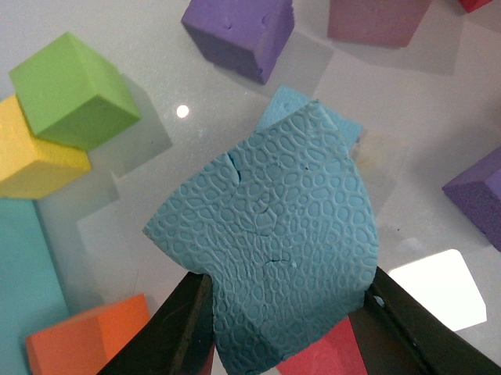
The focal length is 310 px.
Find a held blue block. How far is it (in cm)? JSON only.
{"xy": [275, 243], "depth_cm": 8.2}
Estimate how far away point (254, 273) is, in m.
0.08
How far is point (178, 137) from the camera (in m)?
0.28
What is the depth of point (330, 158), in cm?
7.9
